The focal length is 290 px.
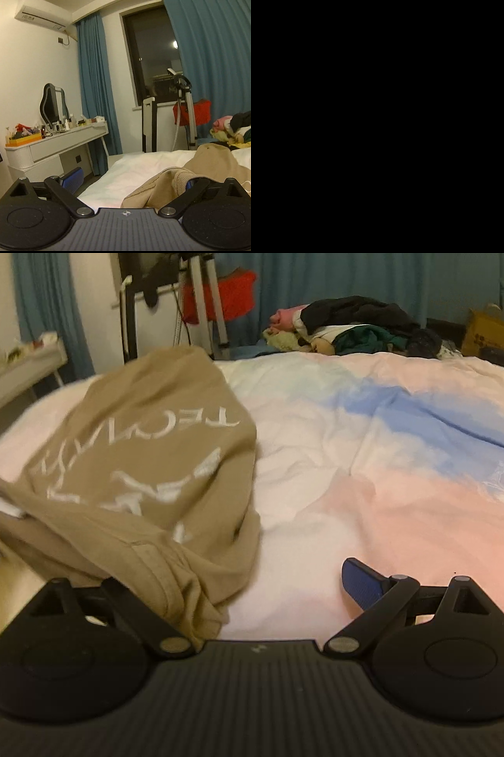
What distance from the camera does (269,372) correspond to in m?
0.419

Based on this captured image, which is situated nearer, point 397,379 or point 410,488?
point 410,488

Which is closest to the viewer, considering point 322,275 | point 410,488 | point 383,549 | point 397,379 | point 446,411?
point 383,549

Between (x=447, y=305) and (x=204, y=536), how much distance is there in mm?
1788

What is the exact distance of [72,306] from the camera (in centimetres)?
117.3

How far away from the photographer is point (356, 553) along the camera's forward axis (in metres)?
0.177

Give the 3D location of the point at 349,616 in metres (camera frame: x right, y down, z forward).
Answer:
(0.055, 0.063, 0.148)

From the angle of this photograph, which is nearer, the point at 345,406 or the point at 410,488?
the point at 410,488

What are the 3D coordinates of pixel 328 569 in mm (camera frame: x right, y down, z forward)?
(47, 40, 172)

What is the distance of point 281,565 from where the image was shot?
0.583 ft

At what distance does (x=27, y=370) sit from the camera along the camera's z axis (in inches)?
39.90

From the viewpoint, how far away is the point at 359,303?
2.813 feet

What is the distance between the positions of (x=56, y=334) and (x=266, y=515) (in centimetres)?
181.9

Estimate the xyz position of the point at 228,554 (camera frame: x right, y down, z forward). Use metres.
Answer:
(-0.014, 0.029, 0.170)

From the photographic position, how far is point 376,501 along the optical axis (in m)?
0.214

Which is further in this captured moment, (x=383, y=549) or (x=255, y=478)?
(x=255, y=478)

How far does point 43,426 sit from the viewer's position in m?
0.377

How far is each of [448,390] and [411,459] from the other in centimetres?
22.7

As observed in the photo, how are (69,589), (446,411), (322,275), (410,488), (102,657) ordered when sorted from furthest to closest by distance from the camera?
(322,275) → (446,411) → (410,488) → (69,589) → (102,657)

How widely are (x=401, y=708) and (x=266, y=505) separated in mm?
184

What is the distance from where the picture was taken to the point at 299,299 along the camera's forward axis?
1165 mm

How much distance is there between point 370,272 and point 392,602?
1602 mm

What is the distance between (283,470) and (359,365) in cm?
30.6
